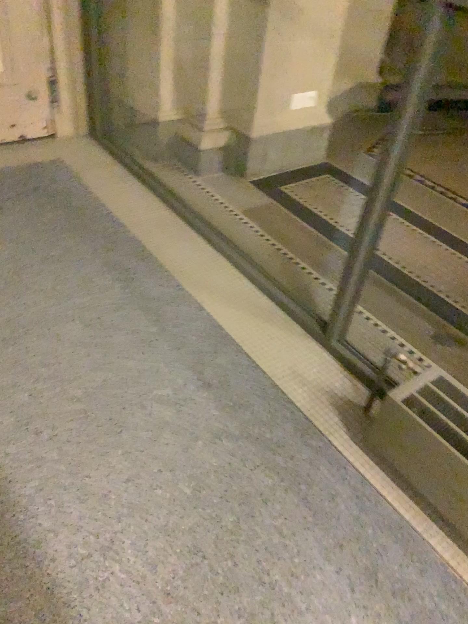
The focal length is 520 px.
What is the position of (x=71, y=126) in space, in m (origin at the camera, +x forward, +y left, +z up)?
(3.03, 0.95, 1.05)

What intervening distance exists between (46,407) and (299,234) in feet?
4.76

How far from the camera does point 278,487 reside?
1.44 metres

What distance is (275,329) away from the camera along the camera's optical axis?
1.95 m

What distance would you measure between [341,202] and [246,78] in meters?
0.83

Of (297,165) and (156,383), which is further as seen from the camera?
(297,165)

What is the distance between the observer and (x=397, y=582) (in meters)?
1.27

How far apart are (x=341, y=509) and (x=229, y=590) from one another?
0.38 meters

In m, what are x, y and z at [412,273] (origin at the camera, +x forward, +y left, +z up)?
(2.38, -0.83, 0.15)

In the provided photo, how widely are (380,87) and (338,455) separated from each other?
10.7 feet

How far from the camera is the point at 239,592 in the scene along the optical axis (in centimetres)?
122

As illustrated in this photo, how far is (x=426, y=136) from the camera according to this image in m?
3.82

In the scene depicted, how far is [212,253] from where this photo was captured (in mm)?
2301

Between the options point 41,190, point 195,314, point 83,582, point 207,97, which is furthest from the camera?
point 207,97

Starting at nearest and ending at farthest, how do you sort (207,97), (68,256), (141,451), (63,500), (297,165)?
(63,500), (141,451), (68,256), (207,97), (297,165)

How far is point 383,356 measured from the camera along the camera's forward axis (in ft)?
5.78

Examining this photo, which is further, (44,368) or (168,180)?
(168,180)

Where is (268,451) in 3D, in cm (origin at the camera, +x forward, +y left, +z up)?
(153, -10, -43)

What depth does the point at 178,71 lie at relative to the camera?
8.91 ft

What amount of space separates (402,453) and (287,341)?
634 millimetres

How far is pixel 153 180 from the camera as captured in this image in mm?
2734

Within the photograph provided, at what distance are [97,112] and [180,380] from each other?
6.84ft

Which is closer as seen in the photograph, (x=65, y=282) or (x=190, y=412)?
(x=190, y=412)
